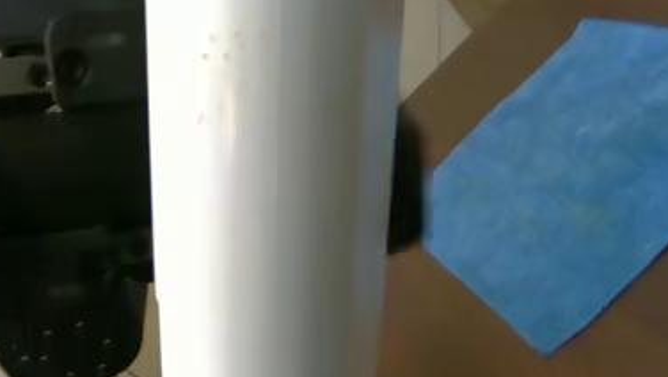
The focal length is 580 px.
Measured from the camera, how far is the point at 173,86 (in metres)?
0.07

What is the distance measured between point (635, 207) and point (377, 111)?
0.49 metres

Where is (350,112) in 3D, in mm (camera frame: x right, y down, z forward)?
(2, -8, 65)

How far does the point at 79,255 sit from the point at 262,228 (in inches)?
3.72

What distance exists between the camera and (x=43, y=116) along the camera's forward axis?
13.5cm

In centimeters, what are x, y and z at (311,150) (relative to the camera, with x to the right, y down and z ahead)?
(-0.3, -0.4, 6.3)

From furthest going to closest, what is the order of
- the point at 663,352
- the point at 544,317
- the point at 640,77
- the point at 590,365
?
the point at 640,77 > the point at 544,317 > the point at 590,365 > the point at 663,352

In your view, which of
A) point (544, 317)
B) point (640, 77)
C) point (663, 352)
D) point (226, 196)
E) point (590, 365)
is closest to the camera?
point (226, 196)

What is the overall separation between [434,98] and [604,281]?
43.4cm

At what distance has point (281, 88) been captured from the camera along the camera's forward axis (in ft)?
0.20

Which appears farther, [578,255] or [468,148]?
[468,148]

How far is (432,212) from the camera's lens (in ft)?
2.24

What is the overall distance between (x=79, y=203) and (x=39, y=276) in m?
0.02

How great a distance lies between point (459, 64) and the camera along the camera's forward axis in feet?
2.83

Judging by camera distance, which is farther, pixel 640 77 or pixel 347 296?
pixel 640 77

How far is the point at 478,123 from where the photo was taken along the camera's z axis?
736mm

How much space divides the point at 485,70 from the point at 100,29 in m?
0.72

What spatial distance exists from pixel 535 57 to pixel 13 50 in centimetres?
69.4

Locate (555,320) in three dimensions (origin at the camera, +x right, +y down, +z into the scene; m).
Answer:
(0.173, 0.105, 0.477)

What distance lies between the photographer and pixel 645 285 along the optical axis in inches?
17.72

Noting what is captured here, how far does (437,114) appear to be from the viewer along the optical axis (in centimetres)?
81.5

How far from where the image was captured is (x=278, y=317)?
0.07m

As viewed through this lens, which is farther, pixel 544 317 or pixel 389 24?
pixel 544 317
